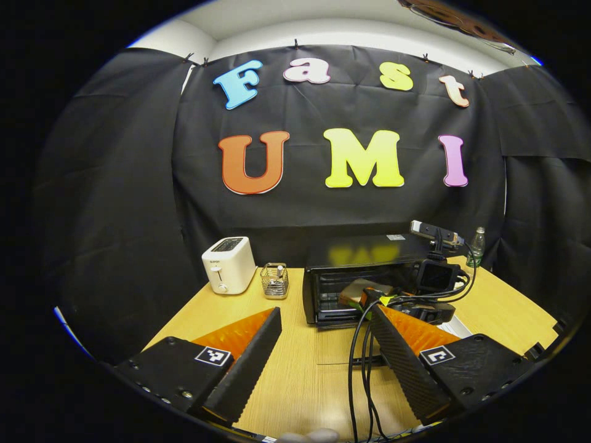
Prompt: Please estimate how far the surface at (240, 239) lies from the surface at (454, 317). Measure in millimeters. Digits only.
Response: 711

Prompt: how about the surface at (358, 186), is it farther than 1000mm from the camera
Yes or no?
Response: No

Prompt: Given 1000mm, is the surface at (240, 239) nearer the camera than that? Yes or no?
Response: Yes

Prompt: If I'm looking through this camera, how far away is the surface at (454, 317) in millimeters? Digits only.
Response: 286

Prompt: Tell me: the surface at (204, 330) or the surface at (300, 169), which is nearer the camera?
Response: surface at (204, 330)

